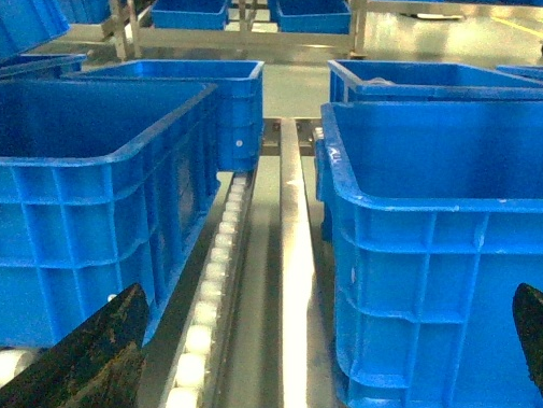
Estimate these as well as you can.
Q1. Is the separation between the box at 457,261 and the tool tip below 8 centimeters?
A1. No

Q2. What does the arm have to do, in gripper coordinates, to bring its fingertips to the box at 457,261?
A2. 8.5 centimeters right; 8.5 centimeters down; 12.3 centimeters forward

